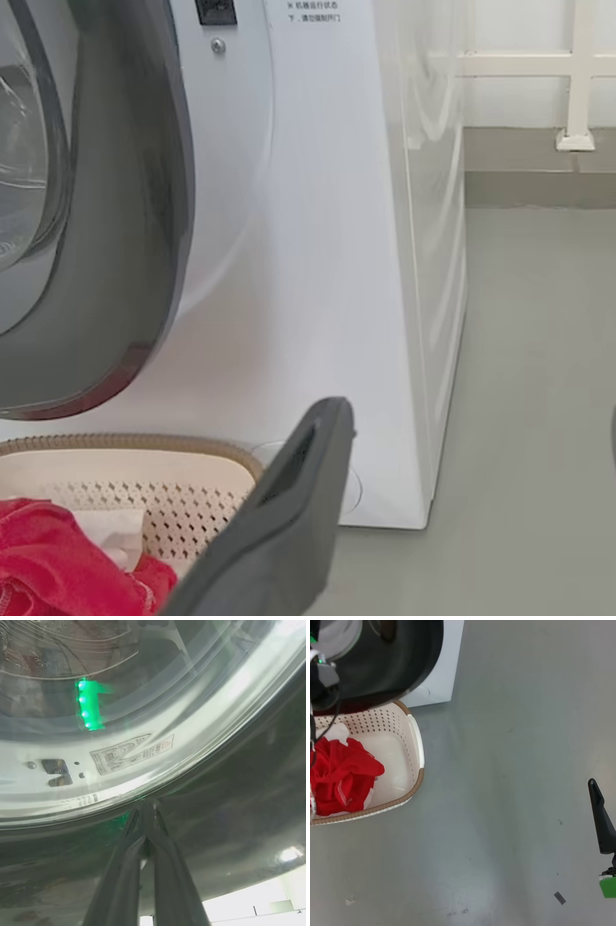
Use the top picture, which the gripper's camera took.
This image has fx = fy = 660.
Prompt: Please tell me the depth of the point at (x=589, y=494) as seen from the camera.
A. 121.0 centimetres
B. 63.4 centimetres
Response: B

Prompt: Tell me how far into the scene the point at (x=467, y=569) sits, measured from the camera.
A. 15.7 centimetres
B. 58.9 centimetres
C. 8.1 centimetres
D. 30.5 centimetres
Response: B

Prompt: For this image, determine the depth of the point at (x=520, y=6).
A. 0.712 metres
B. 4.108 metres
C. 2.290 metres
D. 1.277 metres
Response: D

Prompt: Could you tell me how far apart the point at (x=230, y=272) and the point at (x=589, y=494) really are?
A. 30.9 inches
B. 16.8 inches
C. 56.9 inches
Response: B

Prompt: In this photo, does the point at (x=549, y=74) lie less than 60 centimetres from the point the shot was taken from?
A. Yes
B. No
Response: B

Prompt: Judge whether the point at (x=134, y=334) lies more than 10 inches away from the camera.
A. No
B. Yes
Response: B

